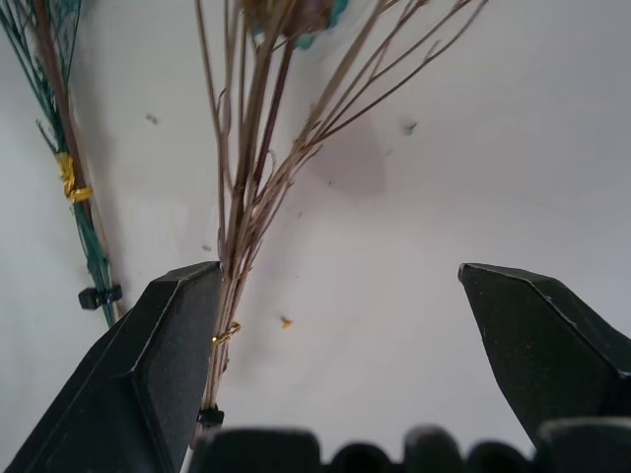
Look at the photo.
Looking through the camera, the point at (x=142, y=175) is about 0.16 meters away.
The range from the camera to the point at (x=347, y=30) is 0.13 meters.
The point at (x=279, y=313) has a depth from the camera of 0.17 meters.
Relative to the camera, the point at (x=449, y=98) sits at a depth of 0.14 meters.
The Euclidean distance from the point at (x=347, y=30) to the point at (x=449, y=98) measures 0.04 meters.
Between the point at (x=518, y=344) and the point at (x=100, y=106), the lens is nearest to the point at (x=518, y=344).
